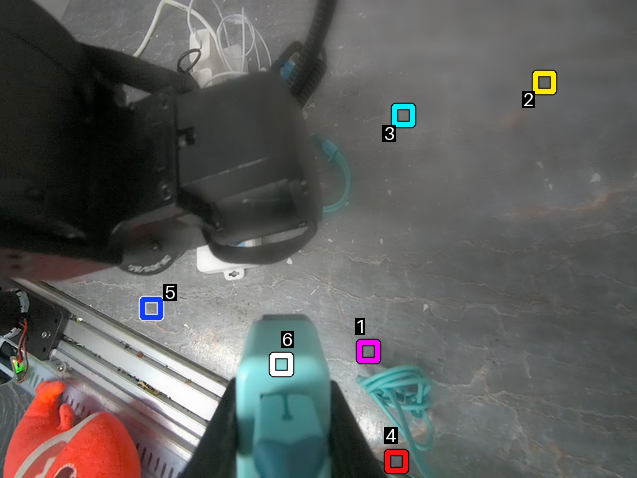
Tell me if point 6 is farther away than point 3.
No.
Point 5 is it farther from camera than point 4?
Yes.
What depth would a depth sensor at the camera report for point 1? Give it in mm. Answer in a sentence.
The distance from the camera to point 1 is 300mm.
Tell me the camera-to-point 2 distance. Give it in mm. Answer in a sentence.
The depth of point 2 is 334mm.
